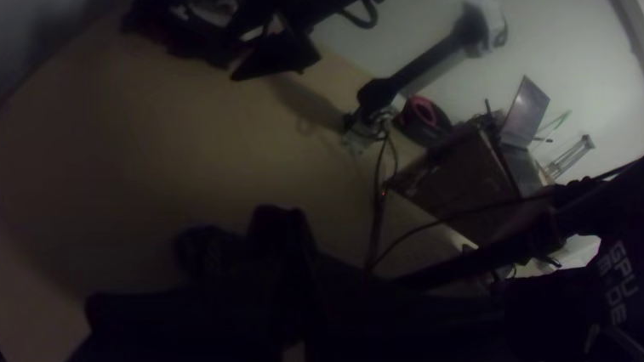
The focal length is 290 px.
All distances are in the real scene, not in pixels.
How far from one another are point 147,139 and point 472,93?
1.968 meters

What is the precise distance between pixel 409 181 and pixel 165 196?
0.876 m

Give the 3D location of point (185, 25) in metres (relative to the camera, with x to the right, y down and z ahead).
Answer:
(-0.261, -0.308, 0.474)

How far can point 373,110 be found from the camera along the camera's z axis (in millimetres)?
547

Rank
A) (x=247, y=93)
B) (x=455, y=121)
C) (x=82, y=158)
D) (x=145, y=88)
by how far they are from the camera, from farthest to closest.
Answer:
(x=455, y=121)
(x=247, y=93)
(x=145, y=88)
(x=82, y=158)

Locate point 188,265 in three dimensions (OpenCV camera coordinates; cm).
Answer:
(-18.0, 11.7, 36.0)

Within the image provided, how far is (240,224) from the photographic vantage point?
432 mm

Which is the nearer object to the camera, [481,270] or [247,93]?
[481,270]

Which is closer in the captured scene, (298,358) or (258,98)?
(298,358)

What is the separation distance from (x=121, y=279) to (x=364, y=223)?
16.53 inches

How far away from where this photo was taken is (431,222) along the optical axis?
63.1 centimetres

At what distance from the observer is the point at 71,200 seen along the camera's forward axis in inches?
12.45

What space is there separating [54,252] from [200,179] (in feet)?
0.861

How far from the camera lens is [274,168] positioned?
1.664 feet

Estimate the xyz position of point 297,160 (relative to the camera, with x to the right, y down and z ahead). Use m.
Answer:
(-0.045, -0.038, 0.539)

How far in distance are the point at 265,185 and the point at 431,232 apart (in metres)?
0.380

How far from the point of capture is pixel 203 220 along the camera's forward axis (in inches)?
16.08

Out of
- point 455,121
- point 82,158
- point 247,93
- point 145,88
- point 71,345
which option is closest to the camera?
point 71,345

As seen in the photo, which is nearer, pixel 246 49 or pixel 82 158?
pixel 82 158

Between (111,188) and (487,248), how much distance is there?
0.495m

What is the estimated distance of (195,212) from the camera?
40.7cm

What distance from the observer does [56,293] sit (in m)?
0.251

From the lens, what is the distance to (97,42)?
44.7 cm
